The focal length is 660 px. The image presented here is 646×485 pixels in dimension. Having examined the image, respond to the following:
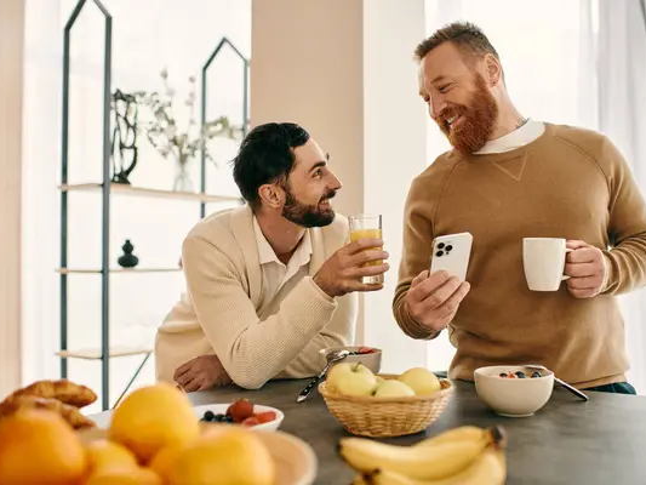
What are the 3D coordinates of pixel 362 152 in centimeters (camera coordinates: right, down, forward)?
(16, -36, 264)

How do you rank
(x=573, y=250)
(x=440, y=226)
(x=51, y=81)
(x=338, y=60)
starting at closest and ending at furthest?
(x=573, y=250) < (x=440, y=226) < (x=338, y=60) < (x=51, y=81)

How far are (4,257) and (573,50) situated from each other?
3.09 m

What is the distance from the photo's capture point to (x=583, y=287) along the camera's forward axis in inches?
62.4

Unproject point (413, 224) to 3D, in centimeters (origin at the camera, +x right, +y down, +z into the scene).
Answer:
(27, -5, 195)

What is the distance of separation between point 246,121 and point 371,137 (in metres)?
1.75

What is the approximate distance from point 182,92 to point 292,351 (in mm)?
3095

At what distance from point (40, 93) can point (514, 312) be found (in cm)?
313

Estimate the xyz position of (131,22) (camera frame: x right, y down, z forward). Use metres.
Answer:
(-1.20, -1.38, 4.15)

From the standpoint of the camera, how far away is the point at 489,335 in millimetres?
1749

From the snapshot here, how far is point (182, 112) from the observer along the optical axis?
435 cm

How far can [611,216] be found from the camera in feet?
6.06

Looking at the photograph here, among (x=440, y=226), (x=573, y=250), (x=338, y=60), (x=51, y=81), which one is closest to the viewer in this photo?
(x=573, y=250)

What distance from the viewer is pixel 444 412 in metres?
1.32

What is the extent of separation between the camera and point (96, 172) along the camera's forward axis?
3.98m

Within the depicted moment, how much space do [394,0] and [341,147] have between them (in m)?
0.69

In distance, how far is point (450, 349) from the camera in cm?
309

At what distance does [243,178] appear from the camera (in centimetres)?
211

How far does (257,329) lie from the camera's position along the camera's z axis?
1.68 meters

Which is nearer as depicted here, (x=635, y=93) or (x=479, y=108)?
(x=479, y=108)

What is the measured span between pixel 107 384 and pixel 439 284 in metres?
2.42

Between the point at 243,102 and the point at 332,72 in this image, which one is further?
the point at 243,102
